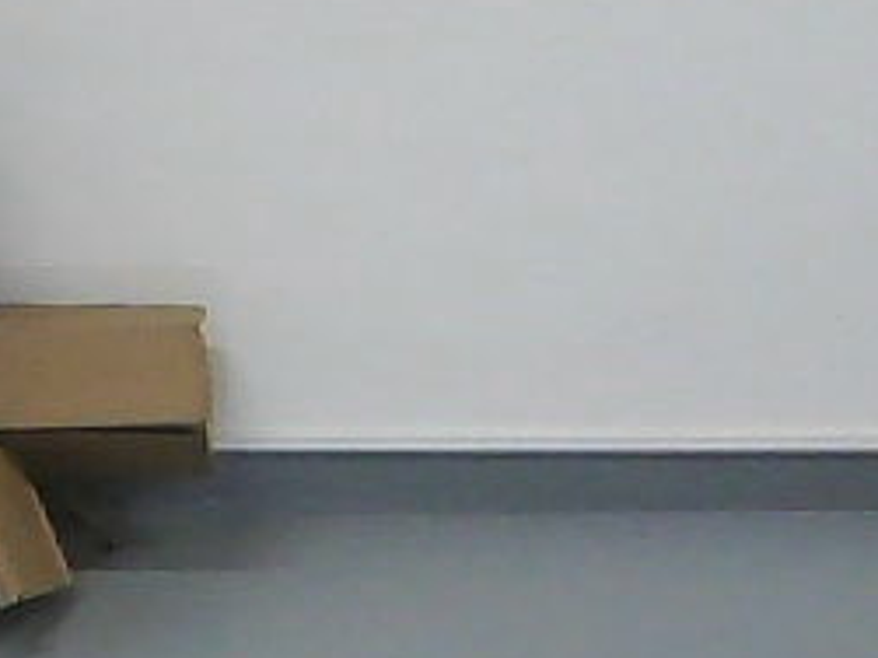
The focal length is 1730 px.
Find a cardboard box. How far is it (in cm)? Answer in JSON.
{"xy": [85, 390], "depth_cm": 236.7}
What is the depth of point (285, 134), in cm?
253.0
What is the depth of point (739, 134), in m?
2.53
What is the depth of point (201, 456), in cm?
243.0
